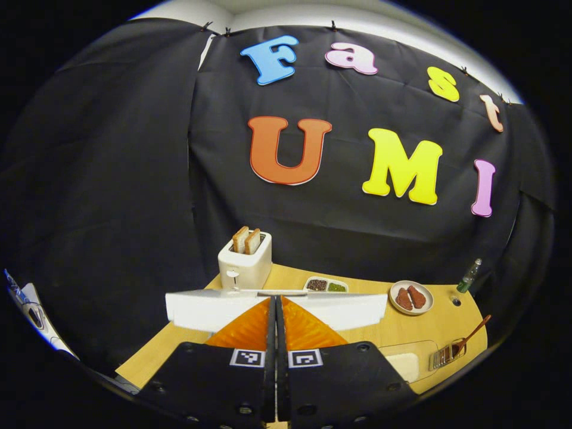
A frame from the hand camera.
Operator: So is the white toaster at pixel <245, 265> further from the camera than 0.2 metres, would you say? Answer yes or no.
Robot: Yes.
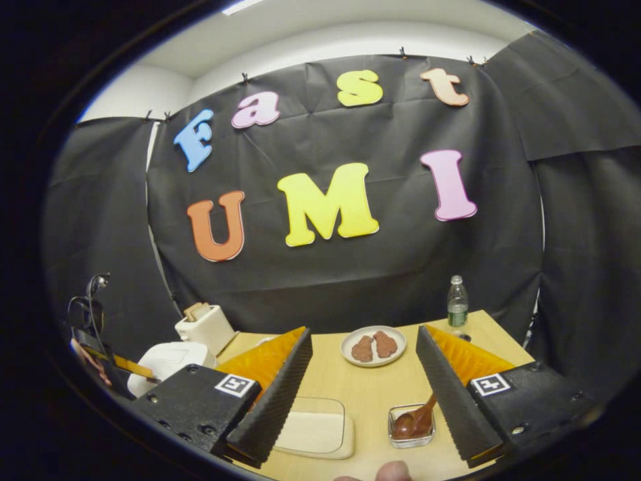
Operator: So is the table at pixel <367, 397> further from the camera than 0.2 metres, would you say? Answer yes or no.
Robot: Yes.
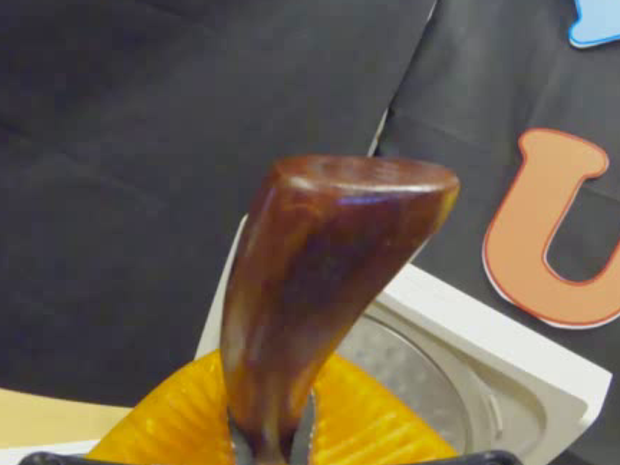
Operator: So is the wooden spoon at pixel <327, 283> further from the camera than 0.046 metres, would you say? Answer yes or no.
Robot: Yes.
